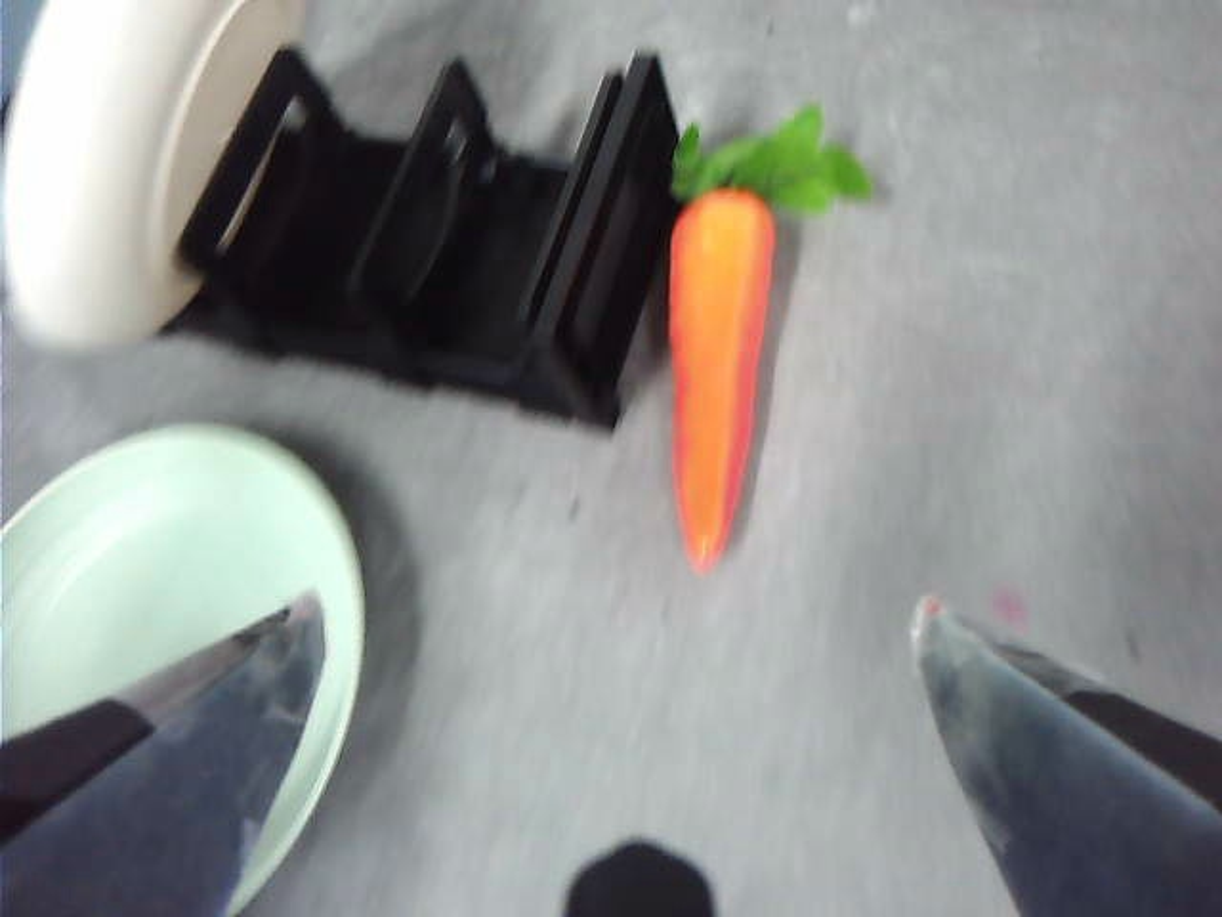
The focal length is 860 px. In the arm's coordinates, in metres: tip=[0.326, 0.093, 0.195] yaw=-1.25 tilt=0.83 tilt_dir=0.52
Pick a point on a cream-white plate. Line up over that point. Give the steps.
Cream-white plate: pixel (104, 163)
Where the gripper would land: (730, 750)
Gap right in the picture ≈ -0.180 m
Gap up in the picture ≈ 0.166 m
Picture right, in the arm's axes = (cos(yaw), sin(yaw)) = (cos(-1.25), sin(-1.25)) = (0.315, -0.949)
Picture up, in the arm's axes = (-sin(yaw), cos(yaw)) = (0.949, 0.315)
Move = gap right × picture right + gap up × picture up = -0.180 × (0.315, -0.949) + 0.166 × (0.949, 0.315) = (0.101, 0.223) m
New position = tip + move = (0.326, 0.093) + (0.101, 0.223) = (0.427, 0.316) m
Length of the move = √(0.101² + 0.223²) = 0.245 m
Already lined up (within 0.02 m)? 0.245 ≥ 0.02, so no
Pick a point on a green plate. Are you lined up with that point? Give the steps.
Green plate: pixel (153, 593)
Where the gripper would land: (730, 750)
Gap right in the picture ≈ -0.243 m
Gap up in the picture ≈ 0.069 m
Picture right, in the arm's axes = (cos(yaw), sin(yaw)) = (cos(-1.25), sin(-1.25)) = (0.315, -0.949)
Picture up, in the arm's axes = (-sin(yaw), cos(yaw)) = (0.949, 0.315)
Move = gap right × picture right + gap up × picture up = -0.243 × (0.315, -0.949) + 0.069 × (0.949, 0.315) = (-0.011, 0.252) m
New position = tip + move = (0.326, 0.093) + (-0.011, 0.252) = (0.315, 0.345) m
Length of the move = √((-0.011)² + 0.252²) = 0.252 m
Lined up (within 0.02 m)? 0.252 ≥ 0.02, so no
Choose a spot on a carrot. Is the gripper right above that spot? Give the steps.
Carrot: pixel (718, 363)
Where the gripper would land: (730, 750)
Gap right in the picture ≈ 0.005 m
Gap up in the picture ≈ 0.131 m
Picture right, in the arm's axes = (cos(yaw), sin(yaw)) = (cos(-1.25), sin(-1.25)) = (0.315, -0.949)
Picture up, in the arm's axes = (-sin(yaw), cos(yaw)) = (0.949, 0.315)
Move = gap right × picture right + gap up × picture up = 0.005 × (0.315, -0.949) + 0.131 × (0.949, 0.315) = (0.126, 0.037) m
New position = tip + move = (0.326, 0.093) + (0.126, 0.037) = (0.452, 0.130) m
Length of the move = √(0.126² + 0.037²) = 0.131 m
Lined up (within 0.02 m)? 0.131 ≥ 0.02, so no
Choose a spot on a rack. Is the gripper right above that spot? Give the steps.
Rack: pixel (438, 247)
Where the gripper would land: (730, 750)
Gap right in the picture ≈ -0.112 m
Gap up in the picture ≈ 0.200 m
Picture right, in the arm's axes = (cos(yaw), sin(yaw)) = (cos(-1.25), sin(-1.25)) = (0.315, -0.949)
Picture up, in the arm's axes = (-sin(yaw), cos(yaw)) = (0.949, 0.315)
Move = gap right × picture right + gap up × picture up = -0.112 × (0.315, -0.949) + 0.200 × (0.949, 0.315) = (0.155, 0.169) m
New position = tip + move = (0.326, 0.093) + (0.155, 0.169) = (0.481, 0.262) m
Length of the move = √(0.155² + 0.169²) = 0.229 m
Lined up (within 0.02 m)? 0.229 ≥ 0.02, so no
